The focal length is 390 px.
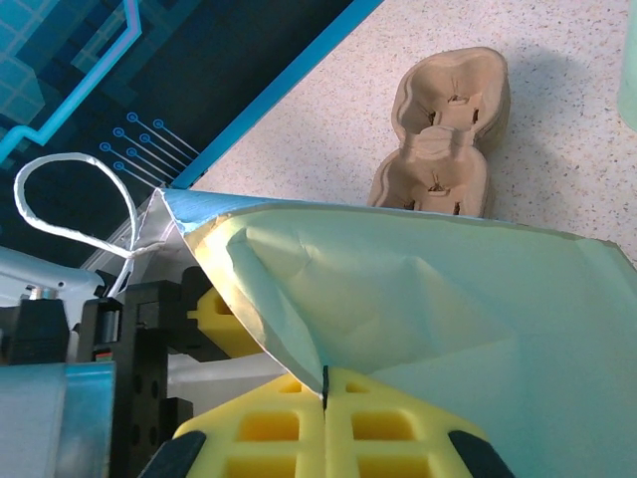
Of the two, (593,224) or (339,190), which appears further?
(339,190)

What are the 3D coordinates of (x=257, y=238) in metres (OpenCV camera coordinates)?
(-0.016, -0.001, 0.098)

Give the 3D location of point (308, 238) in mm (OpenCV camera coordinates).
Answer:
(-3, -1, 106)

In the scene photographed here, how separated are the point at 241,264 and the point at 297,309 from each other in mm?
17

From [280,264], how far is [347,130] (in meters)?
0.486

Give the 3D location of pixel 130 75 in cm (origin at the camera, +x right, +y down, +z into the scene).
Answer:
(-30.2, -26.8, 61.8)

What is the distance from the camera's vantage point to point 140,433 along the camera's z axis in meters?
0.131

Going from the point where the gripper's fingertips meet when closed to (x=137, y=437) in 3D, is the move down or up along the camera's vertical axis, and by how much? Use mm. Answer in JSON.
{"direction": "down", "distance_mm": 30}

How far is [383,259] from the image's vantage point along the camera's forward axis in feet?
0.384

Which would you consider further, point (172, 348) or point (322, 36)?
point (322, 36)

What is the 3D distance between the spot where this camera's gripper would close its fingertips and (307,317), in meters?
0.017

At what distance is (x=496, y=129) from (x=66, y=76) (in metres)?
0.607

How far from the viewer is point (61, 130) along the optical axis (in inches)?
24.71

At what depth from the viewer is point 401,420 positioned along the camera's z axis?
7.0cm

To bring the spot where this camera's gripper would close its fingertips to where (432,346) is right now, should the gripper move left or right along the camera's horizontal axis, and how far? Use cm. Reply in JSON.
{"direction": "right", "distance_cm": 3.3}

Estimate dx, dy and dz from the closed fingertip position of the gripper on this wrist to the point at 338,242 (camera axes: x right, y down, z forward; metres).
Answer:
(0.004, -0.035, 0.018)

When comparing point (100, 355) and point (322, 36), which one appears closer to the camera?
point (100, 355)

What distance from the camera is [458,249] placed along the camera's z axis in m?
0.143

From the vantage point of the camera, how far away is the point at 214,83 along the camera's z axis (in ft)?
2.241

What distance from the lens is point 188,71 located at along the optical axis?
2.138ft

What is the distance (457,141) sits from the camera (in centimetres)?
35.6

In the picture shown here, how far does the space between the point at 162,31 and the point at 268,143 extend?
0.232 metres

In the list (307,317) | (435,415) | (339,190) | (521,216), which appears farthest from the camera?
(339,190)

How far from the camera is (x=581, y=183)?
1.182 ft

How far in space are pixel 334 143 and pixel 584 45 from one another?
30.7cm

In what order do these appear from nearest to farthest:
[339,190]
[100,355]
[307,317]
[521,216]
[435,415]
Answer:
[435,415] → [307,317] → [100,355] → [521,216] → [339,190]

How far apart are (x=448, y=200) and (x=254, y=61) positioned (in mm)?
481
